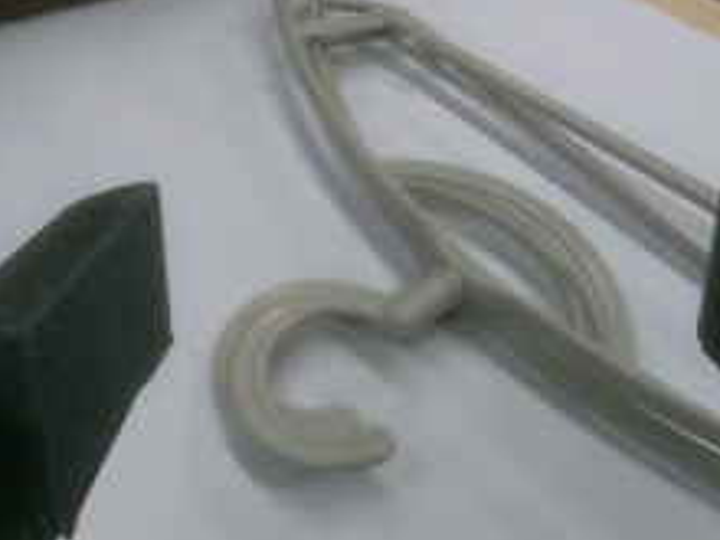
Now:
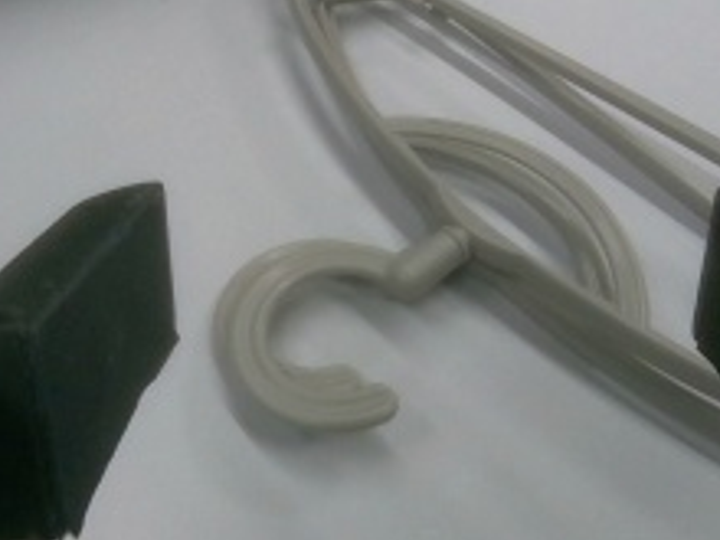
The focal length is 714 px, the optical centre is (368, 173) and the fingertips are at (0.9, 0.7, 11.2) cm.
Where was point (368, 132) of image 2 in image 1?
[363, 174]
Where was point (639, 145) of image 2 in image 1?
[627, 188]
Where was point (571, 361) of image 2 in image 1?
[562, 401]
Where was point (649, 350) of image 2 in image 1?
[637, 390]
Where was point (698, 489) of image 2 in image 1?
[687, 527]
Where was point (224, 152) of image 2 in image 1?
[222, 192]
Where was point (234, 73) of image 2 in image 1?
[232, 114]
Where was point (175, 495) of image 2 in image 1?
[176, 536]
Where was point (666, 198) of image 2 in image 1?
[654, 240]
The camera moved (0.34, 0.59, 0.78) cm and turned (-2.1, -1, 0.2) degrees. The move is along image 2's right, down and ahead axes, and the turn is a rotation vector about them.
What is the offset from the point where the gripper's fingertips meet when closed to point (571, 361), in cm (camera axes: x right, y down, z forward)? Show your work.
Match in image 1: (562, 401)
Lens distortion: small
Corrected for the turn = (562, 401) rotated by (2.1, 1, -0.2) degrees = (574, 373)
Shift in y = 373 - 361 = 12 px
Pixels from centre = 373 - 173 = 200 px
Depth = (focal length * move down - pixels from centre * move ahead) / shift = (714 * 0.59 - 200 * 0.78) / 12 = (421.26 - 156) / 12 = 265.26 / 12 = 22.1 cm
Right of the camera = (x - centre x) * depth / focal length = (571 - 368) * 22.1 / 714 = 6.3 cm
Down from the camera = (y - centre y) * depth / focal length = (361 - 173) * 22.1 / 714 = 5.8 cm
From the fingertips = (right, down, depth) - fingertips = (6.3, 5.8, 22.1) - (0.9, 0.7, 11.2) = (5.4, 5.1, 10.9) cm
Is that point where the fingertips would close? no
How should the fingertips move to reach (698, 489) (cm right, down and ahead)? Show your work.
Match in image 1: (687, 527)
Lens distortion: small
Corrected for the turn = (687, 527) rotated by (2.1, 1, -0.2) degrees = (698, 496)
Shift in y = 496 - 489 = 7 px, too small to triangulate
Depth by eye ~ 19.7 cm
Right of the camera = (x - centre x) * depth / focal length = (698 - 368) * 19.7 / 714 = 9.1 cm
Down from the camera = (y - centre y) * depth / focal length = (489 - 173) * 19.7 / 714 = 8.7 cm
From the fingertips = (right, down, depth) - fingertips = (9.1, 8.7, 19.7) - (0.9, 0.7, 11.2) = (8.2, 8.0, 8.5) cm
Is that point where the fingertips would close? no
